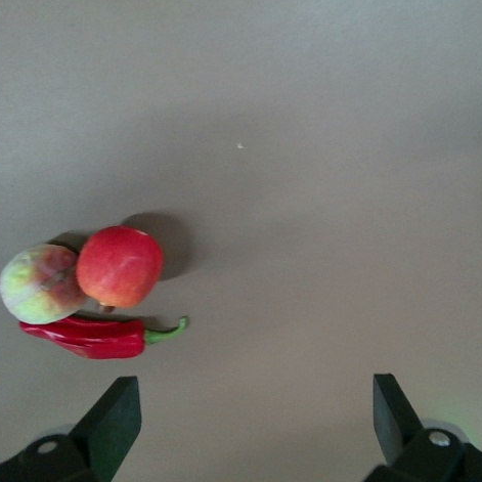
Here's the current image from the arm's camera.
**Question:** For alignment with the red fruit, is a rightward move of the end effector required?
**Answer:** Nope

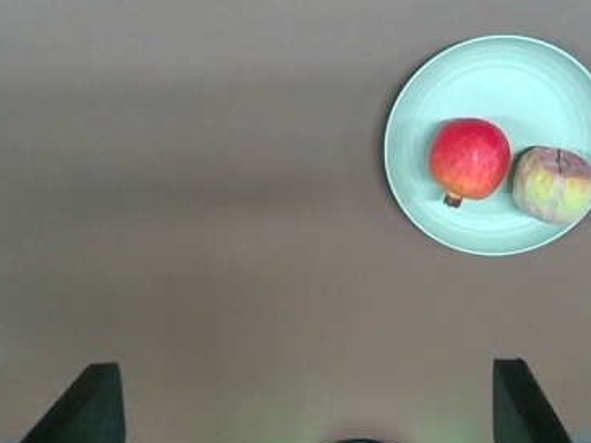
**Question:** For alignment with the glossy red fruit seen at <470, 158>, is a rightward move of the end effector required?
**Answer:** Yep

